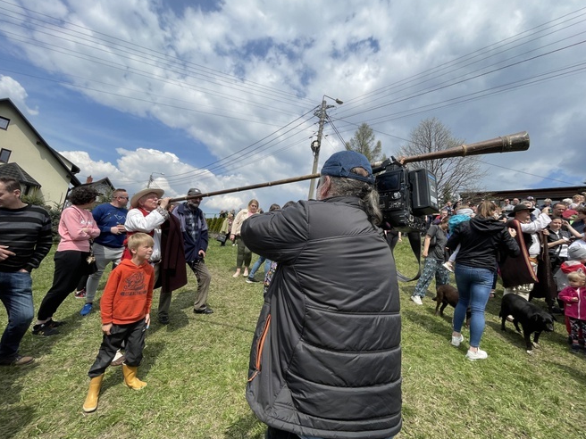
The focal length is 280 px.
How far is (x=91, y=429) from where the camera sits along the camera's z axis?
2.40 m

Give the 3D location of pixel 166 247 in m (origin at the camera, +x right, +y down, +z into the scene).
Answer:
(-1.95, 0.44, 4.30)

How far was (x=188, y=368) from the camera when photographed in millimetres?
3372

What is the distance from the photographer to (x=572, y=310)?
15.1ft

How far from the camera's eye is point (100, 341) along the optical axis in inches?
154

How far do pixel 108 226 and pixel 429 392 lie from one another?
540 cm

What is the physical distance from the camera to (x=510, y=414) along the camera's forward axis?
9.32 feet

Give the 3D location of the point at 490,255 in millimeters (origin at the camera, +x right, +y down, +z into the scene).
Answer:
(2726, 503, 3784)

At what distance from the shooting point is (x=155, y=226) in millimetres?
3465

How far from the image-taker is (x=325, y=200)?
1499 millimetres

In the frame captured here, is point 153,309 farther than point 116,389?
Yes

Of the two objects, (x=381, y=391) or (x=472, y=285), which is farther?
(x=472, y=285)

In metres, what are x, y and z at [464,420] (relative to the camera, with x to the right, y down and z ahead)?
(1.70, 2.00, 2.72)

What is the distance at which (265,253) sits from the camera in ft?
4.79

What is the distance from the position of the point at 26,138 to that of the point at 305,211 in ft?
115

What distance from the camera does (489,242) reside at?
380 cm

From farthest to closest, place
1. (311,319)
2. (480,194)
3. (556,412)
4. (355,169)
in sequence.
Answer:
(480,194) > (556,412) > (355,169) > (311,319)

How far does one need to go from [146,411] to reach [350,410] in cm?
239

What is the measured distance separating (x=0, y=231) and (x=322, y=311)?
3708 mm

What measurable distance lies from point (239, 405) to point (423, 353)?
2713 mm

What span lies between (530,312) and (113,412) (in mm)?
5692

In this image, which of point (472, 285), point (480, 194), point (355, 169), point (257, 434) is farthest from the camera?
point (480, 194)

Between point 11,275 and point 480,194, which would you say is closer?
point 11,275
